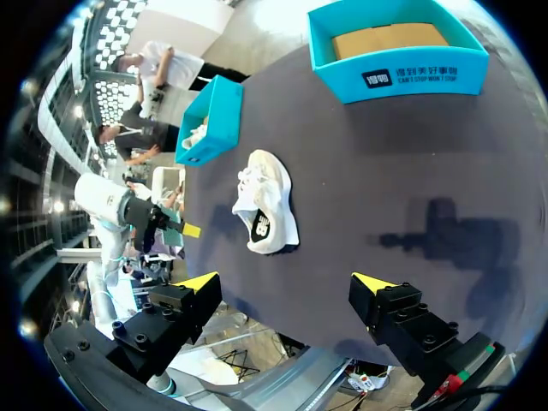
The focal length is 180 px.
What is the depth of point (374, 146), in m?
0.332
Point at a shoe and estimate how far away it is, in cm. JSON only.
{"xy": [261, 205], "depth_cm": 39.3}
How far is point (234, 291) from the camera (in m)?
0.641
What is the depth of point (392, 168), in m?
0.309
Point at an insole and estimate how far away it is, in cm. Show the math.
Pixel: (261, 223)
Endpoints: (257, 242), (264, 214)
Size in the image = √((264 − 257)² + (242 − 214)²) = 29 px
Actual size ≈ 6.7 cm
Distance from the camera = focal length × actual size ÷ size in the image = 180 × 6.7 ÷ 29 = 41.6 cm
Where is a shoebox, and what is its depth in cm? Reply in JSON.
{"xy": [216, 107], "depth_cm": 54.0}
